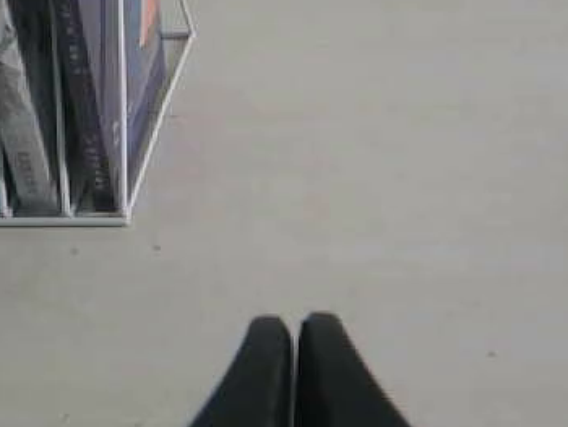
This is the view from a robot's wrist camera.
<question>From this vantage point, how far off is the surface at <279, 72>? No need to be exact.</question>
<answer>51cm</answer>
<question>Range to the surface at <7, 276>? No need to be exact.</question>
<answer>38cm</answer>
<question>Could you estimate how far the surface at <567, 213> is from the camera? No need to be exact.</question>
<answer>39cm</answer>
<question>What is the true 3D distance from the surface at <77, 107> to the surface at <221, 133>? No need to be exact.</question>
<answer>10cm</answer>
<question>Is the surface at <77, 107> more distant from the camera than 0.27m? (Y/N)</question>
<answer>Y</answer>
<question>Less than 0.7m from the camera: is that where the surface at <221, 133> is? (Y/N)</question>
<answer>Y</answer>
